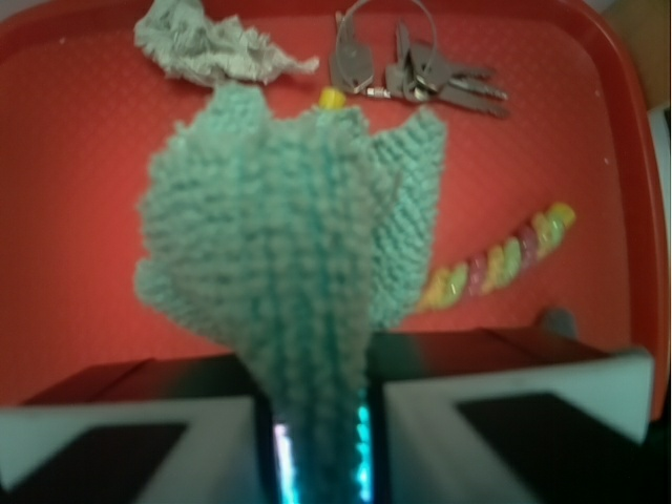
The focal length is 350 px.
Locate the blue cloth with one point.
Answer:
(273,243)

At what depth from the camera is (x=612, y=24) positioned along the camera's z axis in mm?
184

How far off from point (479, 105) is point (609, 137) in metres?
0.083

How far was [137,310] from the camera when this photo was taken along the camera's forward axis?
0.172m

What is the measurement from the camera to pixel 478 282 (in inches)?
6.51

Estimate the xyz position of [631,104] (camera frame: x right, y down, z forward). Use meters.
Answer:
(0.179, -0.087, 0.177)

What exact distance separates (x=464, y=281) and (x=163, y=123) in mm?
172

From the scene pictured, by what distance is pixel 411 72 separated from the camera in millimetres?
179

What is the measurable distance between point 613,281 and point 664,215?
0.157 feet

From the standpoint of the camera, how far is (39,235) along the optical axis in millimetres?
173

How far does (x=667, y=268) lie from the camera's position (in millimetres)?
173

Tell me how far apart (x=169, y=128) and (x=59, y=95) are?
0.224ft

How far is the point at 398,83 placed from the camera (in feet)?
0.585

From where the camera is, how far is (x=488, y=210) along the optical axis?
0.181 metres

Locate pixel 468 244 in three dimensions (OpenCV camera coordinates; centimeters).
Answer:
(7.8, -0.7, 18.0)
